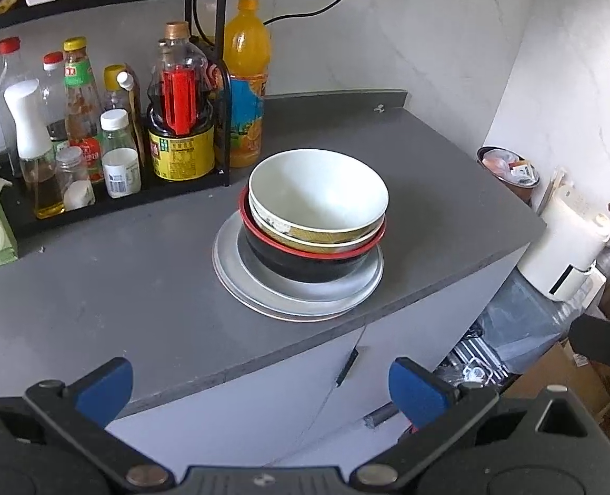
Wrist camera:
pixel of the grey metal plate = (298, 298)
white bowl pixel = (319, 196)
distance between the dark grey counter near (109, 285) and the spot at (232, 169) = 30.5 centimetres
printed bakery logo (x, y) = Not found
